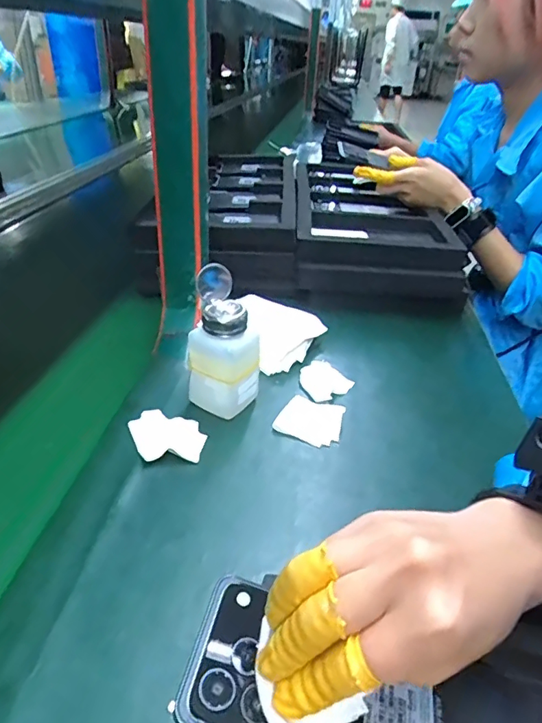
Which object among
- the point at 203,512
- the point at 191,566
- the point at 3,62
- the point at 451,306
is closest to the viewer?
the point at 191,566

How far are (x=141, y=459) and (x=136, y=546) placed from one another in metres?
0.07

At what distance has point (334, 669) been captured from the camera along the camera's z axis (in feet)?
0.66

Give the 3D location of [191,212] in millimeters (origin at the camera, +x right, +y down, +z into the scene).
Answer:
(-79, -147, 487)

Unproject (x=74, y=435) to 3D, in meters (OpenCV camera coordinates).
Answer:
(-0.172, 0.064, 0.429)

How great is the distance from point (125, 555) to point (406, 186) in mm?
637

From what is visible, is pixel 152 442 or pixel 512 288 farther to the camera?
pixel 512 288

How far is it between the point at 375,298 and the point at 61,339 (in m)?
0.47

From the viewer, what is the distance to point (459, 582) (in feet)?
0.67

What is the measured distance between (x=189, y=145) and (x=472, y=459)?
15.03 inches

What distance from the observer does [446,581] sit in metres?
0.20

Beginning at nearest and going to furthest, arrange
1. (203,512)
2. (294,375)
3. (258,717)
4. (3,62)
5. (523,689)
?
(258,717) < (523,689) < (203,512) < (294,375) < (3,62)

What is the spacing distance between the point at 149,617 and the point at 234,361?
0.667 feet

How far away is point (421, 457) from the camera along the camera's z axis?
0.44 metres

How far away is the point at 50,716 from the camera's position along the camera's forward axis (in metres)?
0.26

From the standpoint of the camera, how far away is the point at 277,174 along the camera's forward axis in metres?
0.87

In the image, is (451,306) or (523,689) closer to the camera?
(523,689)

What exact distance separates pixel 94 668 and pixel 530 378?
773mm

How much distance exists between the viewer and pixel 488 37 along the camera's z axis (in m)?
0.62

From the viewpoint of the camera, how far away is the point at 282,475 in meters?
0.41

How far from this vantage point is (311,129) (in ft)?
6.22

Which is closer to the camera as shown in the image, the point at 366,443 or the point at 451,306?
the point at 366,443

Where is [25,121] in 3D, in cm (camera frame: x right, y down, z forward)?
(-106.6, -104.2, 213.5)
